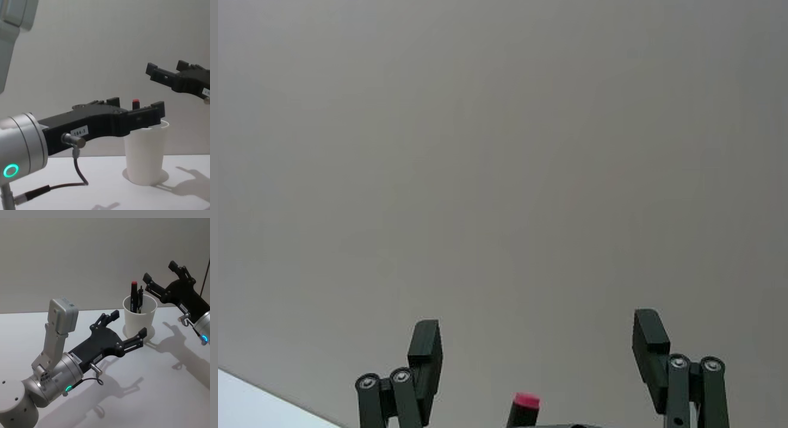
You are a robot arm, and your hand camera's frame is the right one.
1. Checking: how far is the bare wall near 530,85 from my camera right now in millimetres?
around 323mm
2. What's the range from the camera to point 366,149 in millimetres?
around 427mm
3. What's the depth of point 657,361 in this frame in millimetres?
around 146mm
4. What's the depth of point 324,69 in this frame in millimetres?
around 441mm
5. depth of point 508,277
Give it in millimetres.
around 358mm
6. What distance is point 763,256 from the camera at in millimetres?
around 254mm
